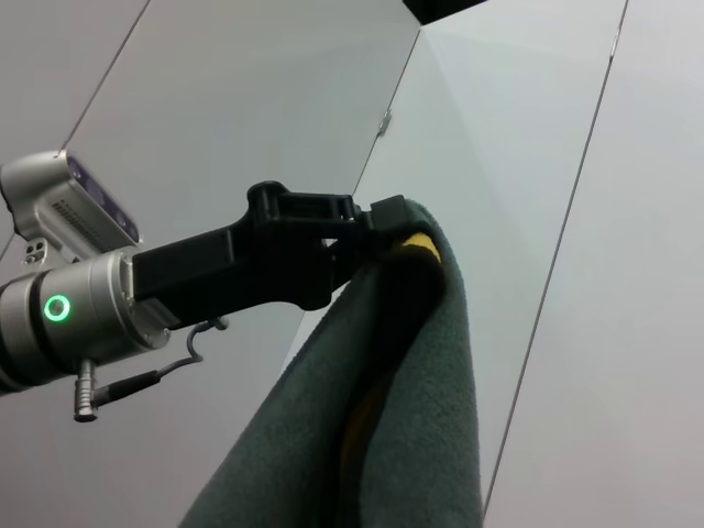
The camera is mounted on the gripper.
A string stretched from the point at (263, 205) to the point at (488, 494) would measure 44.4 cm.
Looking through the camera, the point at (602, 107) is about 77.7 cm away.
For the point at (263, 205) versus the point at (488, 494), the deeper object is the point at (488, 494).
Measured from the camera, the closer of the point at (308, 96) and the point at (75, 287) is the point at (75, 287).
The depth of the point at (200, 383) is 84.3 cm.
